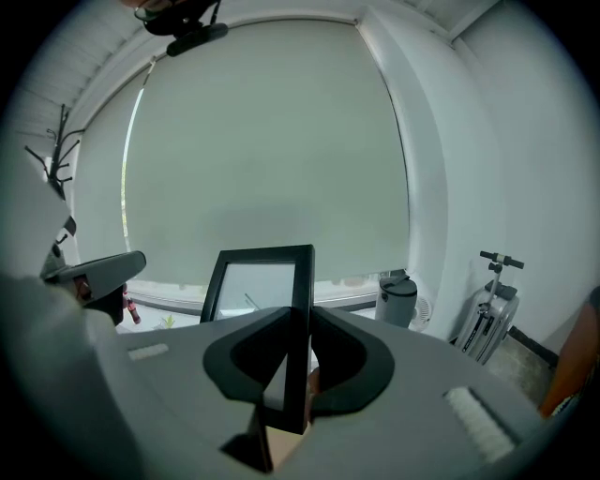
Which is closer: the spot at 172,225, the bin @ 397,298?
the bin @ 397,298
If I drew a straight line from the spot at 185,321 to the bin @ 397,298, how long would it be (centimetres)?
120.9 cm
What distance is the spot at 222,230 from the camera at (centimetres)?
58.8 cm
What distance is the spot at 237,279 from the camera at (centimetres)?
12.8 cm
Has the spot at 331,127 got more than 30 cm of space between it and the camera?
yes
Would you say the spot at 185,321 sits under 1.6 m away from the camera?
yes
